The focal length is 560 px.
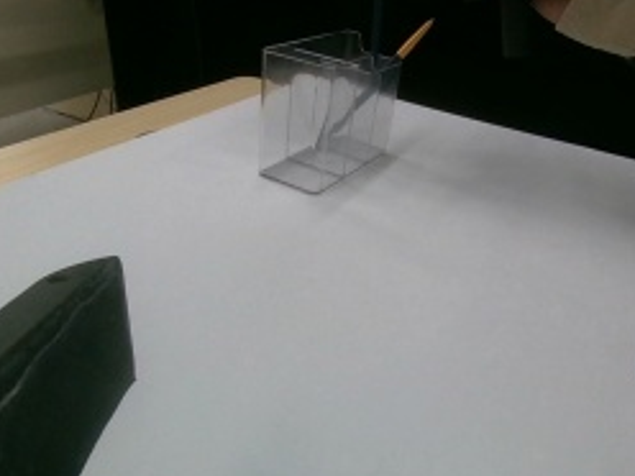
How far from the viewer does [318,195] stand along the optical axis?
17.04 inches

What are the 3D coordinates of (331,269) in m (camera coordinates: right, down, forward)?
(0.009, 0.020, 0.348)

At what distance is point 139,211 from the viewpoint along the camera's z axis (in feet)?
1.27

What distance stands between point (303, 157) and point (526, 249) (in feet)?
0.58

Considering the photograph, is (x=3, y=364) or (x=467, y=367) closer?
(x=3, y=364)

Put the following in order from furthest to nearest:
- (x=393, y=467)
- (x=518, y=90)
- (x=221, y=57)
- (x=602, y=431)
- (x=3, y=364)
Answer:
(x=221, y=57) → (x=518, y=90) → (x=602, y=431) → (x=393, y=467) → (x=3, y=364)

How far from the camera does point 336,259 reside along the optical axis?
36.0 cm

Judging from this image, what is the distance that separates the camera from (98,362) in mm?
79

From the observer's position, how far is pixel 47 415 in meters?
0.07

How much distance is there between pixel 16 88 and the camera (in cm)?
162.2

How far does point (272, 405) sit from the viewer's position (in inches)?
9.88

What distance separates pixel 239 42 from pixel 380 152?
0.99 metres

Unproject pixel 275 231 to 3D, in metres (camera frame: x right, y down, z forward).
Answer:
(-0.029, -0.004, 0.381)

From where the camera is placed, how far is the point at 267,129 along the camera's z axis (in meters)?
0.43

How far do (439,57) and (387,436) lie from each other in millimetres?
922

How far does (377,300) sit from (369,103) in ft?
0.64

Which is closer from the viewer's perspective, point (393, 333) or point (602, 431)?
point (602, 431)

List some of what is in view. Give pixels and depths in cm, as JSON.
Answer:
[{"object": "box", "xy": [329, 111], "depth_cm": 40.2}]
